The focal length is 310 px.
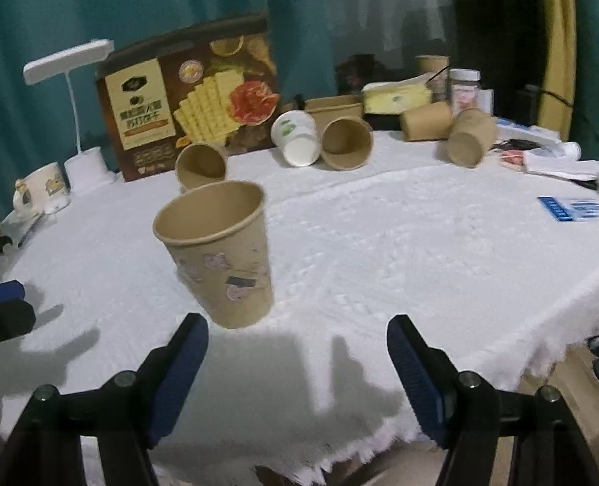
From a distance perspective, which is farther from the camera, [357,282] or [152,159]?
[152,159]

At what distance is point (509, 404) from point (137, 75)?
0.59m

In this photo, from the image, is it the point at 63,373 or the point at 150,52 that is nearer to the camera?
the point at 63,373

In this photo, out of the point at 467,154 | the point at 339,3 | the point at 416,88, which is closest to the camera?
the point at 467,154

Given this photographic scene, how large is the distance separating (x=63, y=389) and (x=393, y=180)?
40.3 centimetres

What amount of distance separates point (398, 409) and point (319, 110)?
0.50 metres

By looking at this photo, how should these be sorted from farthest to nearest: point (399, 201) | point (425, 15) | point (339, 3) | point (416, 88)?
point (425, 15) → point (339, 3) → point (416, 88) → point (399, 201)

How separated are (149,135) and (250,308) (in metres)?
0.44

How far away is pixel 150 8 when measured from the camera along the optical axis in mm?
424

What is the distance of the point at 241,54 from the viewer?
43.5 cm

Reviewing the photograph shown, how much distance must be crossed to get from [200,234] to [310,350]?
0.364ft

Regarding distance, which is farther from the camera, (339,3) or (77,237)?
(339,3)

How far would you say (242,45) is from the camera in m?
0.43

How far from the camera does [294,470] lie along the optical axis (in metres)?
0.13

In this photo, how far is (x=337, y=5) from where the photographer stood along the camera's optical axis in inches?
28.67

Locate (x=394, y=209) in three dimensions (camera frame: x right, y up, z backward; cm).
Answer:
(9.9, 3.5, -30.6)

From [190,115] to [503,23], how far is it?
3.510 feet

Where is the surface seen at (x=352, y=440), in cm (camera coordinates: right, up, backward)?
(3.0, -10.9, -14.1)

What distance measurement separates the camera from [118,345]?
0.20 meters

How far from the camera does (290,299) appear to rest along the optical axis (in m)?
0.22

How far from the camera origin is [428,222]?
0.28 meters

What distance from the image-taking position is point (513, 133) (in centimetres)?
41.8

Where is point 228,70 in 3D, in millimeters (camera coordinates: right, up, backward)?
(-119, 291, -446)
